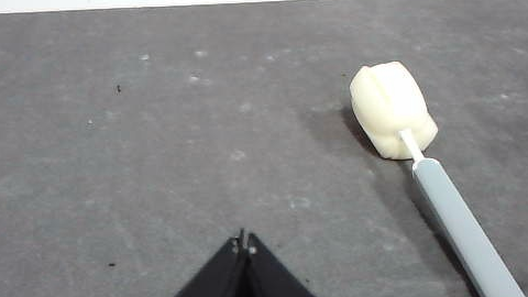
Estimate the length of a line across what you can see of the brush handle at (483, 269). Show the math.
Actual span ≈ 1.9 cm
Opposite edges: (471, 278), (500, 259)
Apparent span = √((500 - 471)² + (278 - 259)²) = 35 px
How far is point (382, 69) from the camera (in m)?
0.404
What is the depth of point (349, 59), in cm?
57.3
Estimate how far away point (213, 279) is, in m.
0.102
